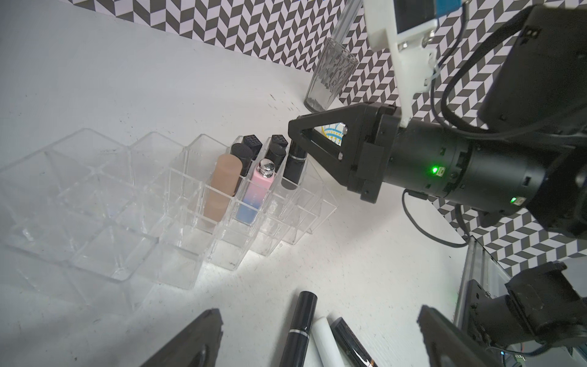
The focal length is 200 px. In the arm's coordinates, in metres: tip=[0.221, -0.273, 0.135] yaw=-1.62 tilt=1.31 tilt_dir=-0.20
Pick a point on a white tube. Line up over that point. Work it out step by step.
White tube: at (325, 340)
Going straight down, the gripper lands at: (238, 363)
Gap right in the picture ≈ 0.075 m
Gap up in the picture ≈ 0.020 m
Picture right, in the arm's axes = (cos(yaw), sin(yaw)) = (cos(-1.62), sin(-1.62)) = (-0.049, -0.999)
Picture up, in the arm's axes = (-sin(yaw), cos(yaw)) = (0.999, -0.049)
Move = gap right * picture right + gap up * picture up = 0.075 * (-0.049, -0.999) + 0.020 * (0.999, -0.049) = (0.016, -0.076) m
Goal = tip + move = (0.221, -0.273) + (0.016, -0.076) = (0.237, -0.349) m
Length of the move = sqrt(0.016^2 + (-0.076)^2) = 0.078 m
Lined up before moving (within 0.02 m)? 0.078 >= 0.02, so no
